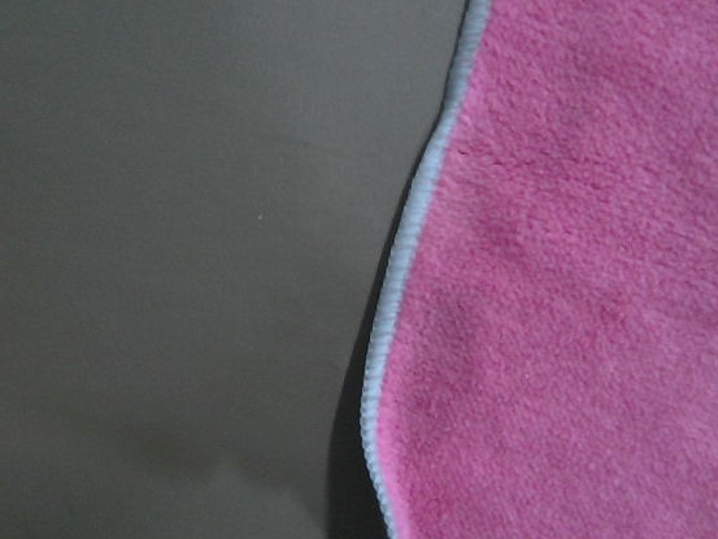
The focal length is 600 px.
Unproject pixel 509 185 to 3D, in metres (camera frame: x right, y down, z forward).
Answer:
(0.041, -0.023, 0.165)

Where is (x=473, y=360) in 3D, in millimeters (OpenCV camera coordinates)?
(32, 25, 168)

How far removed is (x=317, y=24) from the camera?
0.162 metres

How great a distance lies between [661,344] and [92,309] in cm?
15.9

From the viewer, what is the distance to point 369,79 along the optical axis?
0.164 meters

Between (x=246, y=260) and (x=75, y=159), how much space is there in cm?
5.3

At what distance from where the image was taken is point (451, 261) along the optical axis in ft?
0.546

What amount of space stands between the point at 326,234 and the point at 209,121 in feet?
0.144

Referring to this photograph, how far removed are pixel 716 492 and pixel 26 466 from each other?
0.643 feet

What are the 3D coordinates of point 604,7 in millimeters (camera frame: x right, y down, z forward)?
(66, -71, 162)

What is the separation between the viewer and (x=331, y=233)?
16.7 cm

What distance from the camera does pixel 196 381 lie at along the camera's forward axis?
16.9 cm

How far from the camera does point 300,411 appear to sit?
17.1cm

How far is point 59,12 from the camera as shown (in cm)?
15.8

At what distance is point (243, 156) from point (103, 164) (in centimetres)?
3.8

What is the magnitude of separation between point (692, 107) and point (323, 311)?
4.54 inches

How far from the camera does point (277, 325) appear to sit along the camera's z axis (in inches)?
6.63

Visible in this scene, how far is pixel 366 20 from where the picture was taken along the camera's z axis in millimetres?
163
